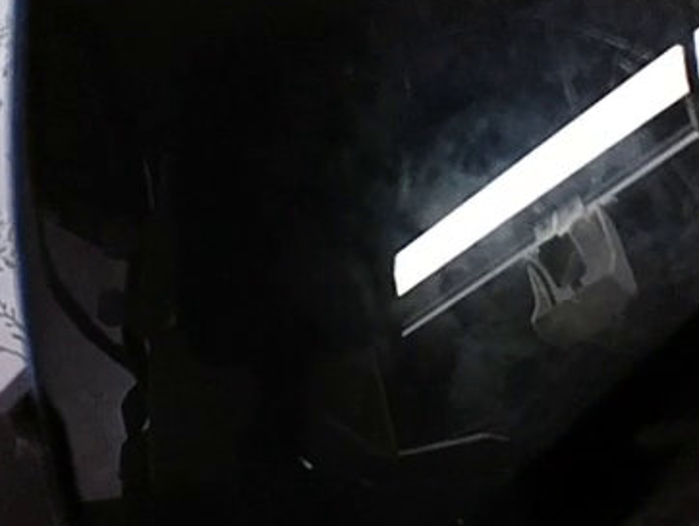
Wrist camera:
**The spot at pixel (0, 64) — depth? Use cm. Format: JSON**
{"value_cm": 36.5}

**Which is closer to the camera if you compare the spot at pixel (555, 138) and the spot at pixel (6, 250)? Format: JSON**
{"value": "spot at pixel (555, 138)"}

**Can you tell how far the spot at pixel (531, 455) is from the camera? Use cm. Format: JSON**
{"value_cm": 5.1}

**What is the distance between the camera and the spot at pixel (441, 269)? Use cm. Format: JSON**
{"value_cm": 4.8}

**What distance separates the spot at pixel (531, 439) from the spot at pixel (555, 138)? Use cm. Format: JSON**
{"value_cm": 2.4}

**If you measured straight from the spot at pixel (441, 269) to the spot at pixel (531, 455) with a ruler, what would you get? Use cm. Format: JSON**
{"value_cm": 1.8}

